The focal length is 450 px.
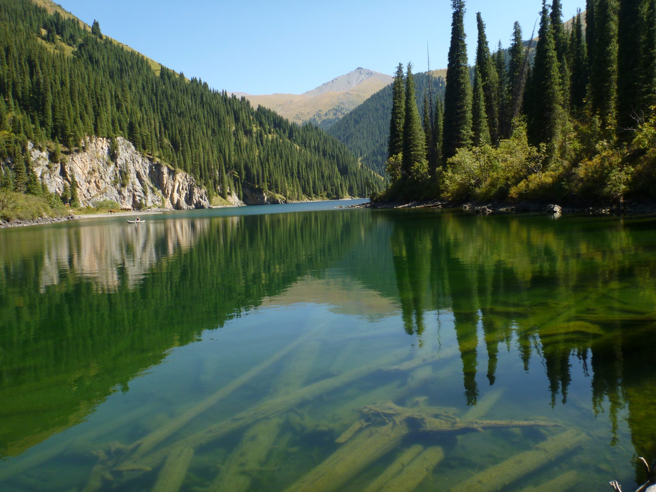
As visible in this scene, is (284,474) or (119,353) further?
(119,353)

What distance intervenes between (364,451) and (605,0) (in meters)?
66.6

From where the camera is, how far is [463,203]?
59.8 meters

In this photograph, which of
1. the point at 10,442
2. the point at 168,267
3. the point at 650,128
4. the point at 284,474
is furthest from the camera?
the point at 650,128

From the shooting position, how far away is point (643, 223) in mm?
26484

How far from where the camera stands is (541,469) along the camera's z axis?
5.02 m

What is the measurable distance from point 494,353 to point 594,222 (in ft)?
82.6

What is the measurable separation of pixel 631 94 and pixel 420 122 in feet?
136

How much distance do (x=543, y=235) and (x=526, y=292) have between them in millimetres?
13490

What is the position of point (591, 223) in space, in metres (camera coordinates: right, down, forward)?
(16.98, -1.45, 28.80)

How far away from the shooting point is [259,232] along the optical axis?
42.3 meters

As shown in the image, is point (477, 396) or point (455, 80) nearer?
point (477, 396)

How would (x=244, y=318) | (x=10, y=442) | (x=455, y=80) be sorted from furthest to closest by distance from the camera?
(x=455, y=80) > (x=244, y=318) > (x=10, y=442)

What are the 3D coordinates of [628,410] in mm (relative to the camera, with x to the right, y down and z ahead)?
(4070, 2230, 6062)

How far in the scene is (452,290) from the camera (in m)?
14.1

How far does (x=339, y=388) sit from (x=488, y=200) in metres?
51.1

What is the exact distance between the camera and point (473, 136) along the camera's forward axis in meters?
67.5

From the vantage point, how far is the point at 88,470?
550cm

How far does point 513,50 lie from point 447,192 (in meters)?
30.4

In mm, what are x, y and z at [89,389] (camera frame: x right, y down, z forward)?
(-4297, 2581, 8070)

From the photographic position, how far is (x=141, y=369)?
29.2ft

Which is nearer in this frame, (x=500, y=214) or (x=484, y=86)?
(x=500, y=214)

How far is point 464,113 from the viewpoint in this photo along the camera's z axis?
6631cm
